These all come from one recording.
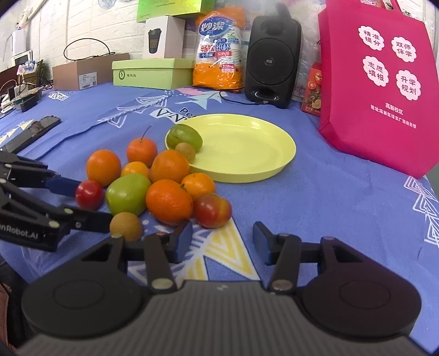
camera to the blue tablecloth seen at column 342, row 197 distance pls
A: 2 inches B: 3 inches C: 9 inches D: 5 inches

C

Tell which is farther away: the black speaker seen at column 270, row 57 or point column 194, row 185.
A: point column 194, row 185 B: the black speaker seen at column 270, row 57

B

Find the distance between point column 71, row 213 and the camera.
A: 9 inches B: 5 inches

B

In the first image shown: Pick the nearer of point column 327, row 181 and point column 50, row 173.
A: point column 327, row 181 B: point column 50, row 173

B

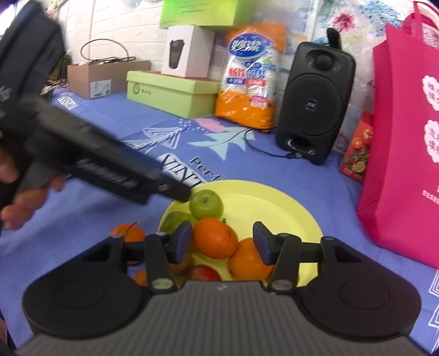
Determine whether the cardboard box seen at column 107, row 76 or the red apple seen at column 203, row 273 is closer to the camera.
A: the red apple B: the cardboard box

A

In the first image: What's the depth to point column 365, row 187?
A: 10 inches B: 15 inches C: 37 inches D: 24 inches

A

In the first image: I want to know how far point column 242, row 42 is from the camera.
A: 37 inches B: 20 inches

B

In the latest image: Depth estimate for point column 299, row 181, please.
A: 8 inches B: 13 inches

B

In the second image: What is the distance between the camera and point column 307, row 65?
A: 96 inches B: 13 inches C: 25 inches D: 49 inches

B

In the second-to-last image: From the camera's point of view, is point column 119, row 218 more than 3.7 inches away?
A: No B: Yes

B

